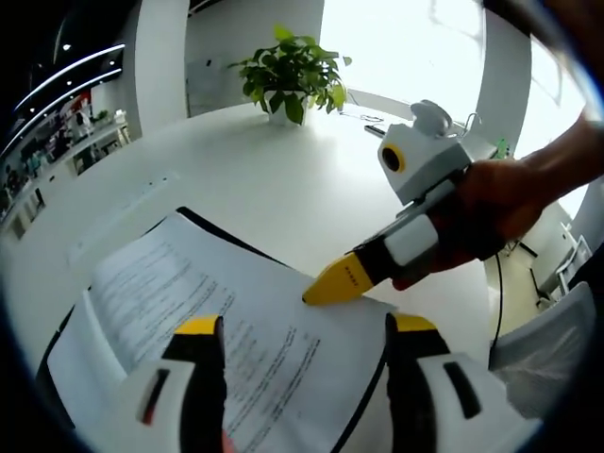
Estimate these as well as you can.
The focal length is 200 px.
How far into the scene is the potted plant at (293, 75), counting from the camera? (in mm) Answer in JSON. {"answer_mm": 468}
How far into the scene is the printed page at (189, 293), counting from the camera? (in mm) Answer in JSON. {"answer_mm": 159}
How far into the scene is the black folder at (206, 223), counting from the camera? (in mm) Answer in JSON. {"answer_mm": 242}
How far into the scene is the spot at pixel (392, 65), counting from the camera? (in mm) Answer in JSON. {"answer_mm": 1410}
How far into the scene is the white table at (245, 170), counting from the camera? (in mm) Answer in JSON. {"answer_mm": 357}
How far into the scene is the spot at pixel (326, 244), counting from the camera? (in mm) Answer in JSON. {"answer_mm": 234}
